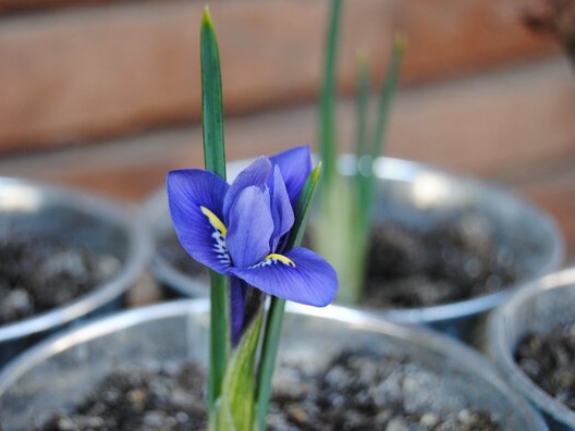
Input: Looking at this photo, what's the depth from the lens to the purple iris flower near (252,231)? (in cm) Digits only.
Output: 31.0
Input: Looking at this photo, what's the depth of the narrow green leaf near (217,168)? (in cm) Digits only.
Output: 32.3
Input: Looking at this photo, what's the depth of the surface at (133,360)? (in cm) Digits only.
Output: 40.9
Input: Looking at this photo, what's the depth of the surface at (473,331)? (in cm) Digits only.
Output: 43.3
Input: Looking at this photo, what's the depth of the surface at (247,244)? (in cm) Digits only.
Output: 31.1
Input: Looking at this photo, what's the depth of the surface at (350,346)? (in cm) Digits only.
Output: 41.4
